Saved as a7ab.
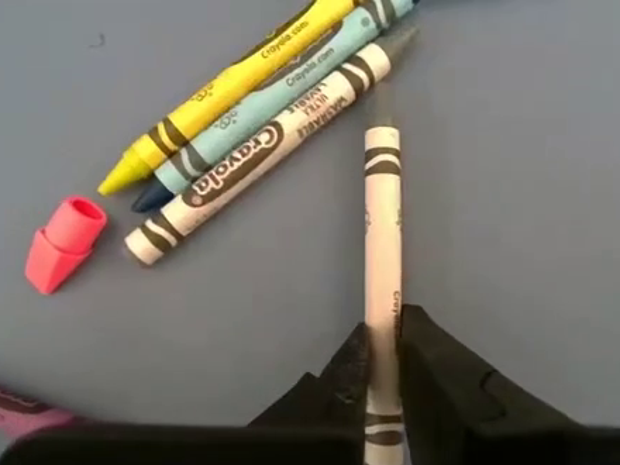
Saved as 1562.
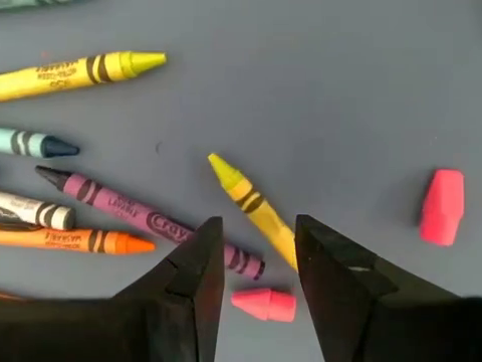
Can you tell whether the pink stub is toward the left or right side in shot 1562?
right
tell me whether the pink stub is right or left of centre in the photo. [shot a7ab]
left
